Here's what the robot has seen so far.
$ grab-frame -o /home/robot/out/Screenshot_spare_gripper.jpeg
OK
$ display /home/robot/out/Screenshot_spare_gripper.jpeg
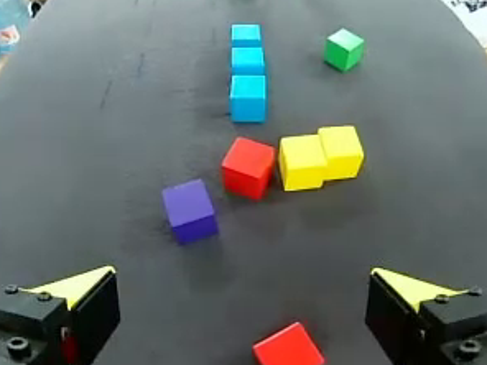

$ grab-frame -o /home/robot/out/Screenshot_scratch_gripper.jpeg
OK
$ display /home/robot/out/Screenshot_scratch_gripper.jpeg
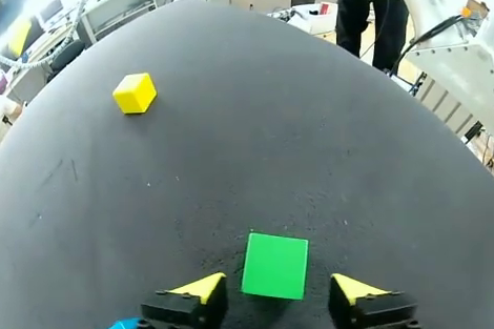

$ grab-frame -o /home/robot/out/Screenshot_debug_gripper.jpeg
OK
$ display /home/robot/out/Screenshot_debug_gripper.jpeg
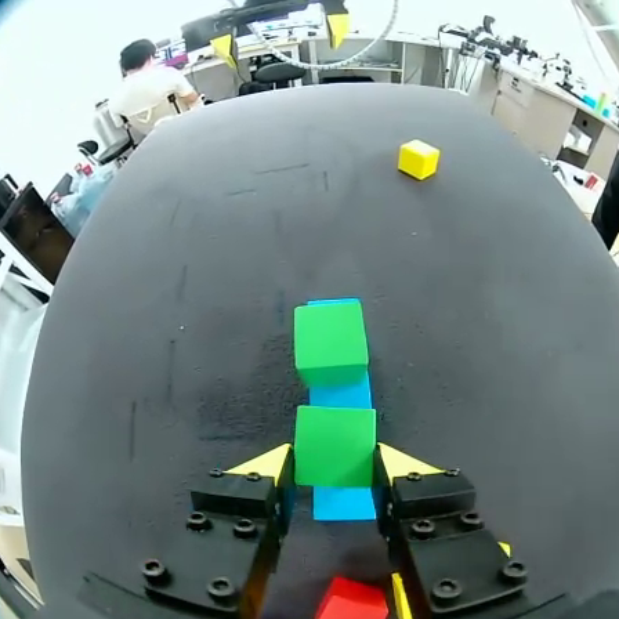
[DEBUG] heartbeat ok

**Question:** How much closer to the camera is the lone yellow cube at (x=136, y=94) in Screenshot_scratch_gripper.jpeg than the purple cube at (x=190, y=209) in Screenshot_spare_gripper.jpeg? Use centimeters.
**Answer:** 6.6 cm.

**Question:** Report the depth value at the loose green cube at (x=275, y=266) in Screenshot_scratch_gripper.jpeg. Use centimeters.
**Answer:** Approximately 10.3 cm.

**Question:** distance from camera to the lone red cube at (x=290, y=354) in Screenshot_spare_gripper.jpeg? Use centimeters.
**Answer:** Approximately 16.6 cm.

